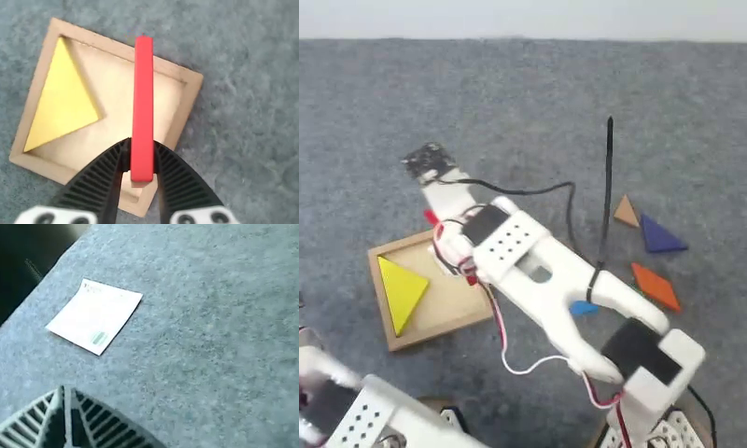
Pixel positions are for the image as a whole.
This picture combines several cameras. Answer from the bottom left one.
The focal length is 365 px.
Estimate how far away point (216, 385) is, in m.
0.219
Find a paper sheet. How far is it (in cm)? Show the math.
Location: (93, 316)
Opposite edges: (72, 342), (115, 287)
Span in the image = sqrt((115 - 72)^2 + (342 - 287)^2) = 70 px
Actual span ≈ 6.4 cm
Depth = focal length * actual span / span in the image = 365 * 6.4 / 70 = 33.4 cm
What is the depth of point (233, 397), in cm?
21.0
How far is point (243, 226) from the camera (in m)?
0.296
